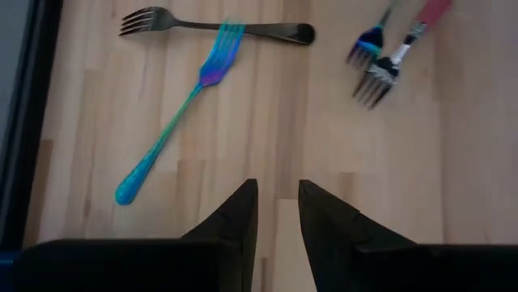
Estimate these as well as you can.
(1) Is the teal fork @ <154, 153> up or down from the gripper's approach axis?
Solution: down
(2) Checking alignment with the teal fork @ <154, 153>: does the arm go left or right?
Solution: left
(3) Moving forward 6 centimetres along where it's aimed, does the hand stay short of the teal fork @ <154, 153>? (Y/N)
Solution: Y
